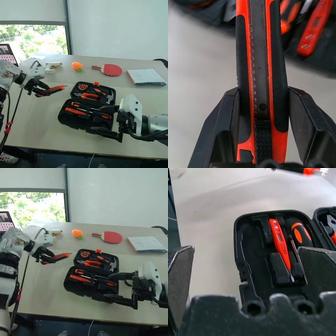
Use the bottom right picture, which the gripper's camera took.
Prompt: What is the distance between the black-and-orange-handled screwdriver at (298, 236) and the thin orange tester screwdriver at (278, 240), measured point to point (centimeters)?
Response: 3.5 centimeters

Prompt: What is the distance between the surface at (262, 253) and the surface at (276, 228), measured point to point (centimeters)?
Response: 5.4 centimeters

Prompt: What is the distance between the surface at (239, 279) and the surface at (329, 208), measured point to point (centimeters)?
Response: 20.5 centimeters

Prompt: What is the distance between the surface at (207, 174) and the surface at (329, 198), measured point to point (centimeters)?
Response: 29.4 centimeters

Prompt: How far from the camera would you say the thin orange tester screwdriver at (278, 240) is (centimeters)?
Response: 27.7 centimeters

